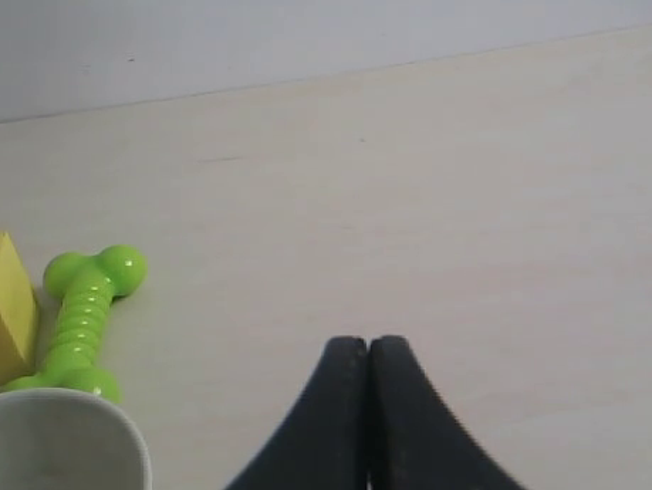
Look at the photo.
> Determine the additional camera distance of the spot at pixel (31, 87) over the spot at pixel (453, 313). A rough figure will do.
Roughly 26 cm.
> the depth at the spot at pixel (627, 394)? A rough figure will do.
Roughly 33 cm.
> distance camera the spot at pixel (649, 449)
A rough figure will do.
Roughly 30 cm.
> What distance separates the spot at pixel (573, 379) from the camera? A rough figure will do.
Roughly 34 cm.
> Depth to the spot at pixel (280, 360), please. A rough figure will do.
Roughly 38 cm.
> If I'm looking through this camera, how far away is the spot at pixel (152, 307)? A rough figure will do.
Roughly 42 cm.
